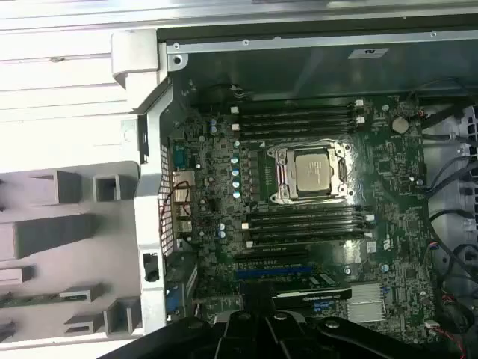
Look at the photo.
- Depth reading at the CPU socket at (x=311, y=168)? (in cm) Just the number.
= 35.2
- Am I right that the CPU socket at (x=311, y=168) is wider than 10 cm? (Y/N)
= N
